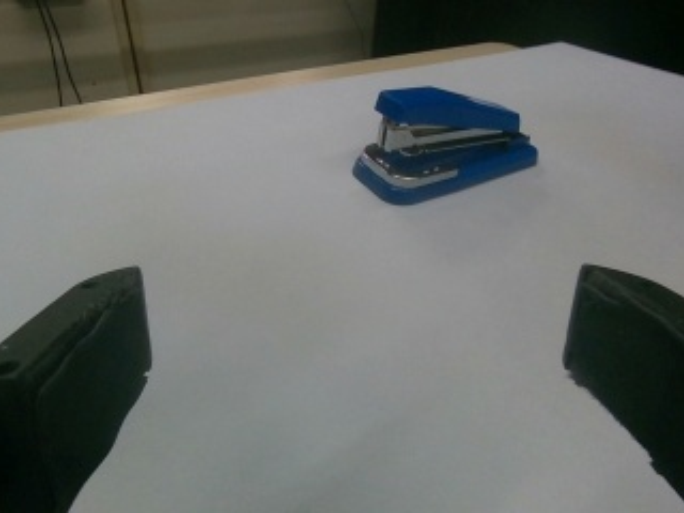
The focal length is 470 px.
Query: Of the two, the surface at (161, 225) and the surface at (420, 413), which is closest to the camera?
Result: The surface at (420, 413)
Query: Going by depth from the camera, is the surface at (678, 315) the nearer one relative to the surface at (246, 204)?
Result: Yes
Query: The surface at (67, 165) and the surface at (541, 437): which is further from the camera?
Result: The surface at (67, 165)
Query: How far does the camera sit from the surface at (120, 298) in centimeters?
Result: 7.8 centimeters
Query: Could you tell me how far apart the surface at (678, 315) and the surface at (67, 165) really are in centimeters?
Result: 33.8 centimeters
